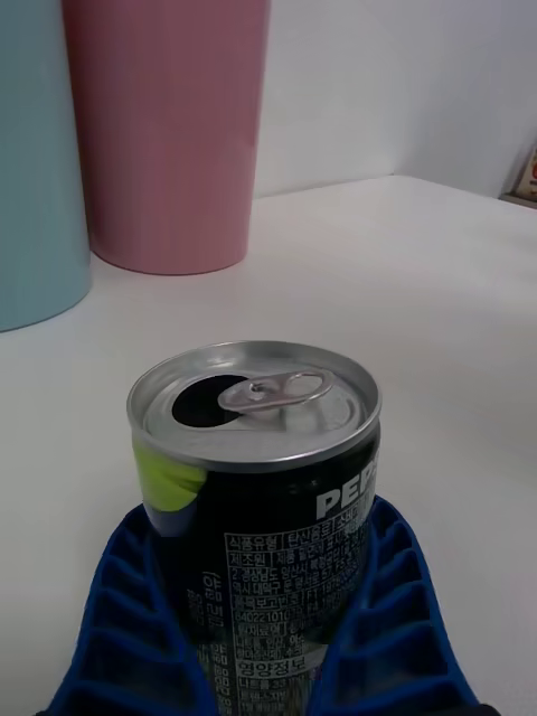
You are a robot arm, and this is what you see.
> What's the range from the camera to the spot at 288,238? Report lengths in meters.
0.482 meters, roughly.
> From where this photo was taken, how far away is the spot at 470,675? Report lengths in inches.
5.8 inches, roughly.
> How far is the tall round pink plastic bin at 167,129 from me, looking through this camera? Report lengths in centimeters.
It's about 31.0 centimeters away.
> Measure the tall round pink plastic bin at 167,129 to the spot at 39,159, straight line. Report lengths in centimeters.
It comes to 9.5 centimeters.
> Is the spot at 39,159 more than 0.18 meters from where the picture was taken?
Yes
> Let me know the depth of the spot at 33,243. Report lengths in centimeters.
Close to 27.1 centimeters.
